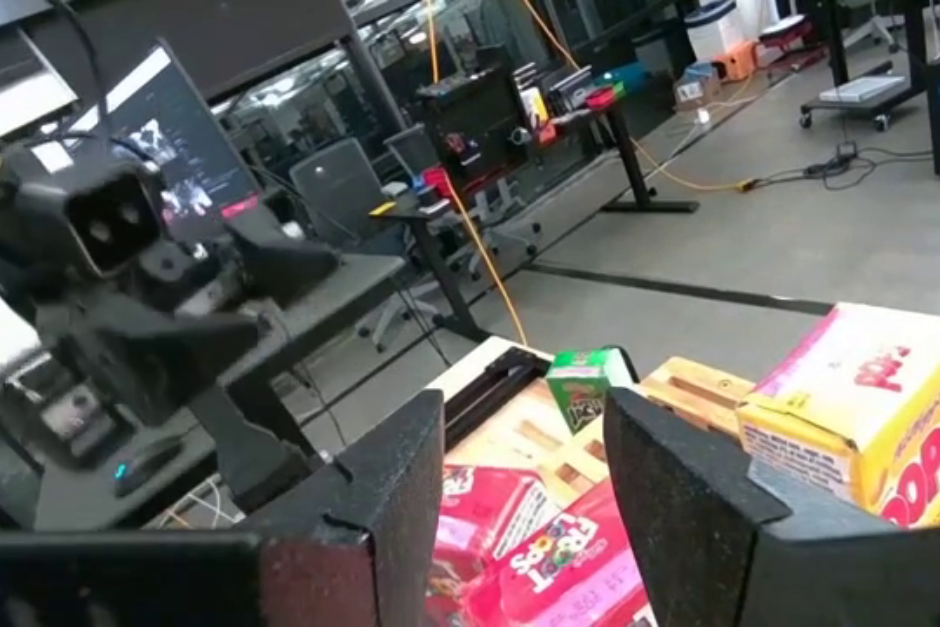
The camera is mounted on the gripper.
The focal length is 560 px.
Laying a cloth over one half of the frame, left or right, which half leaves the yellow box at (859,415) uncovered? left
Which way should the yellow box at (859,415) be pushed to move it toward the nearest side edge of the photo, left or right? right
